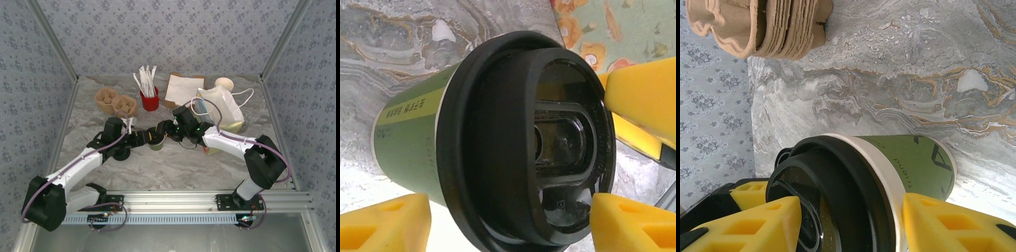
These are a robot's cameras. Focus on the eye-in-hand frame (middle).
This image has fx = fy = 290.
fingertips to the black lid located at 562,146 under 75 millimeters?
Yes.
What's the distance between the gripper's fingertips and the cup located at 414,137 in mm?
The distance separating the cup located at 414,137 from the fingertips is 53 millimeters.
